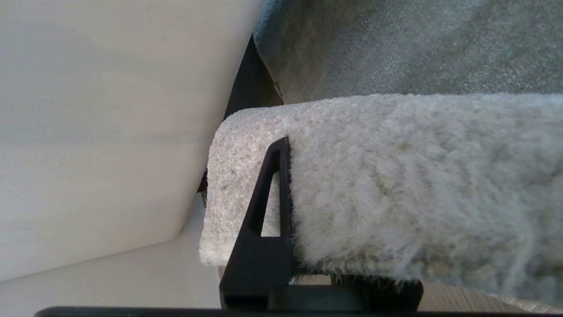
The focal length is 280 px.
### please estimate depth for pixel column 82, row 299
21.7 in

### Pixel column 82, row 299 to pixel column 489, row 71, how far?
28.8 in

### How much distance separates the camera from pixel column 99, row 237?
18.1 in

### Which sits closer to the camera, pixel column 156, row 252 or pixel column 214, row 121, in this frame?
Pixel column 214, row 121

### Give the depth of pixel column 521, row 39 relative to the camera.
7.8 in

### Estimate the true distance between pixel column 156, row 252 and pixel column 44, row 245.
10.8 in

